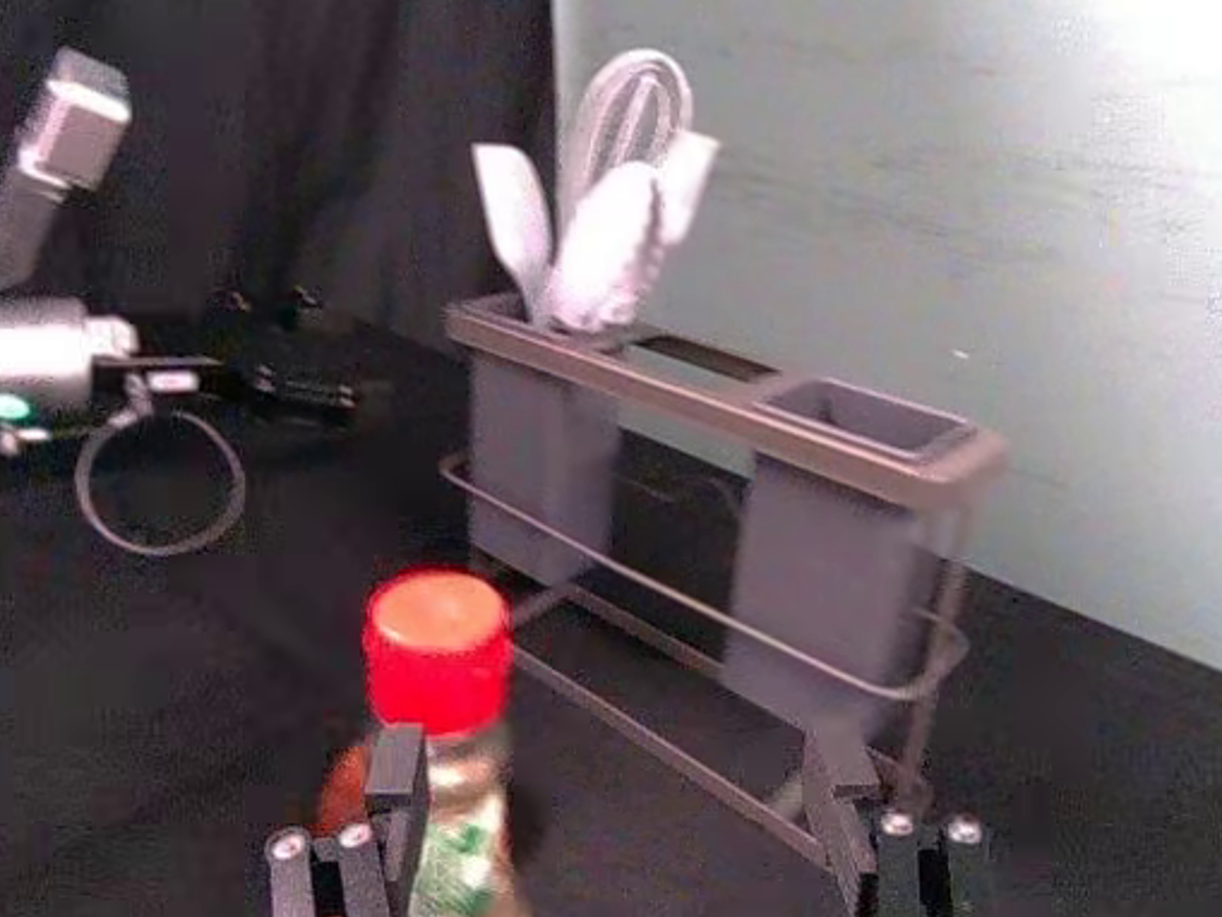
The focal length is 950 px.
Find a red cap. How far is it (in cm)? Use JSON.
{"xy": [438, 622], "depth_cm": 20.5}
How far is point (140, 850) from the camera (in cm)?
34.9
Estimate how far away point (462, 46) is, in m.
1.011
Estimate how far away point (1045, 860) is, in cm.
36.6
